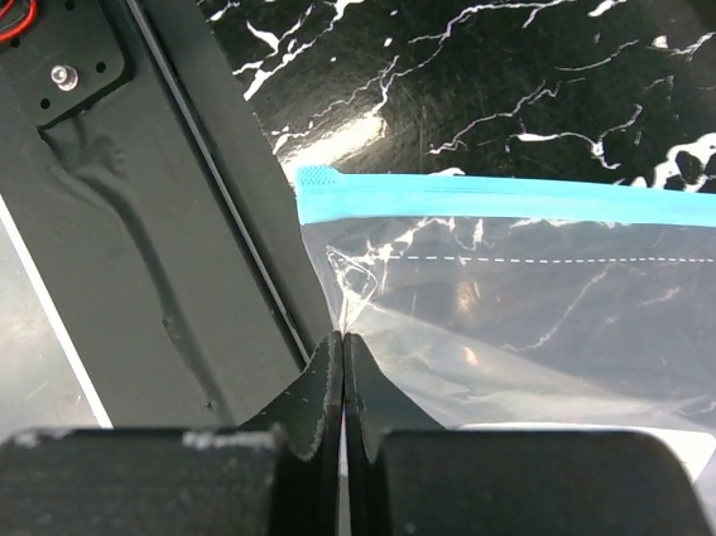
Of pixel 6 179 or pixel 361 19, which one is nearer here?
pixel 361 19

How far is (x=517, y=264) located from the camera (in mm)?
254

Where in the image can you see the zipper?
(533, 199)

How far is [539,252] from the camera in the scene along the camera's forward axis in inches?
9.93

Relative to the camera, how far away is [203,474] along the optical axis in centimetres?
3.2

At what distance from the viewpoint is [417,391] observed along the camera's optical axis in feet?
0.864

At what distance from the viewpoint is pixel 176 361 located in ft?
0.920

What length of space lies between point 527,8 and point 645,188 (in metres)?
0.108

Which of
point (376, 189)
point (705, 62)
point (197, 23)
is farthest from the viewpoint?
point (197, 23)

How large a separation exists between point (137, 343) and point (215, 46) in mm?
176

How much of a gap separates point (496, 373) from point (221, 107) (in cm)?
20.9

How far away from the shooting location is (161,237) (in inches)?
11.04

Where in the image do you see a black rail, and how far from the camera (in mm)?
(143, 225), 281 mm

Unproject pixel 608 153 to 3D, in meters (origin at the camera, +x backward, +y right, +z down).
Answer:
(-0.249, 0.125, -0.057)

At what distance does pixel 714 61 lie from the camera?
0.241 m

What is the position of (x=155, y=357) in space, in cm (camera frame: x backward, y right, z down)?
(-28.2, -11.7, 5.2)

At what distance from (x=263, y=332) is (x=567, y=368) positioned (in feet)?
0.532

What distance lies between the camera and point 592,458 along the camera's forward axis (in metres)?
0.033
